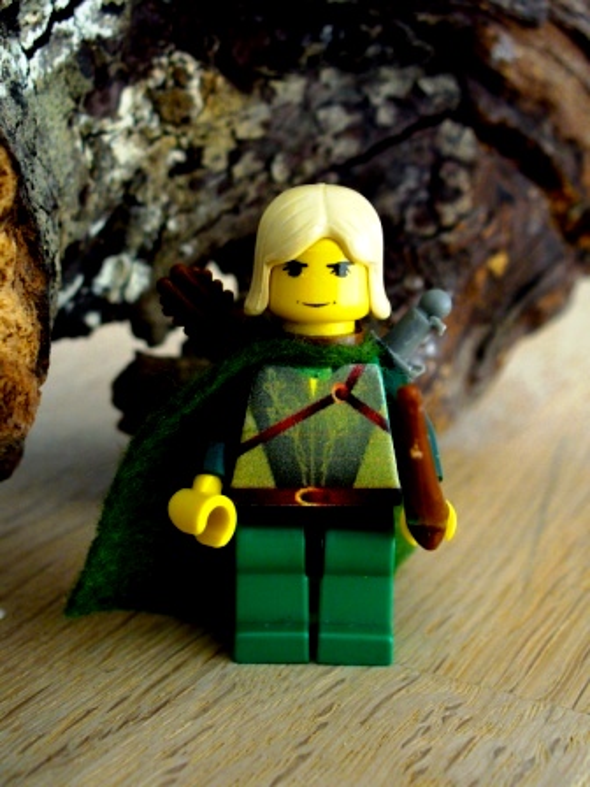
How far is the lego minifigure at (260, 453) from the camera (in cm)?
10.5
